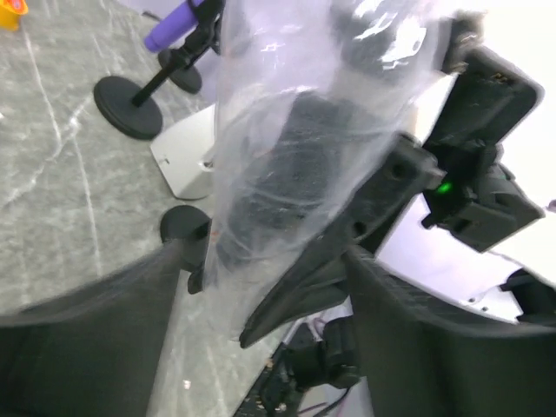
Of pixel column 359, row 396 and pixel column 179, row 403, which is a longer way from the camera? Pixel column 359, row 396
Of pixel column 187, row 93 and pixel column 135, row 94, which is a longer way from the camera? Pixel column 187, row 93
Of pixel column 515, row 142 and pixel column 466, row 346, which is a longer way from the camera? Pixel column 515, row 142
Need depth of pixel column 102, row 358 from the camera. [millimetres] 82 mm
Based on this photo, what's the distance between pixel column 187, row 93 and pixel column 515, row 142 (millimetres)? 634 mm
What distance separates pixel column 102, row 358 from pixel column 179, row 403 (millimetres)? 352 mm
